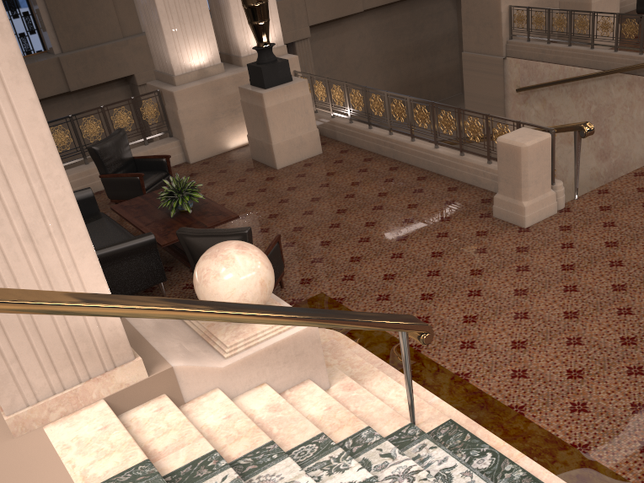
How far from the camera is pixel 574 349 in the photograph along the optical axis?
5283 millimetres

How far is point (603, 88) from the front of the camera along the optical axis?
1164 centimetres

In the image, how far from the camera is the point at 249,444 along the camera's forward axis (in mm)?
3834

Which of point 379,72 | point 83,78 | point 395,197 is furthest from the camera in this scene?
point 379,72

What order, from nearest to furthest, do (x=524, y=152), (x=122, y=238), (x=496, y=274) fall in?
1. (x=496, y=274)
2. (x=524, y=152)
3. (x=122, y=238)

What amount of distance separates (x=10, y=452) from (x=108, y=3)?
14.3 m

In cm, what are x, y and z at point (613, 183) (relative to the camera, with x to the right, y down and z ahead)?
(305, -61, 780)

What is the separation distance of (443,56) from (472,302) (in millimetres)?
16885

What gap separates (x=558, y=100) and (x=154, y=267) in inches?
321

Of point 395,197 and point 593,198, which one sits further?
point 395,197

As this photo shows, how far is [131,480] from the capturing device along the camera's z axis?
3327 mm

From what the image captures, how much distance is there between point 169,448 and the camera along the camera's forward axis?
3.72 m

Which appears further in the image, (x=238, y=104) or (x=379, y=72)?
(x=379, y=72)

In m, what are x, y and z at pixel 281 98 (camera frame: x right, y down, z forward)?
(-0.50, -1.75, 9.64)

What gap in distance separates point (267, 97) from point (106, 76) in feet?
26.3

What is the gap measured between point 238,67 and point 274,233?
12.5ft

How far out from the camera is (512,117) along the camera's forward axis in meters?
13.5

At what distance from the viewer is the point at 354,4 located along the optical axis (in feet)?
62.7

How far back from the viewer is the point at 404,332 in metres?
4.24

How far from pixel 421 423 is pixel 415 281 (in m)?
2.16

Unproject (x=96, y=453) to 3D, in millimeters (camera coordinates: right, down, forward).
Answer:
(-1097, 1027, 3554)

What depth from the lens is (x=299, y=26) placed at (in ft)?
60.7

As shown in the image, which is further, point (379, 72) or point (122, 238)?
point (379, 72)
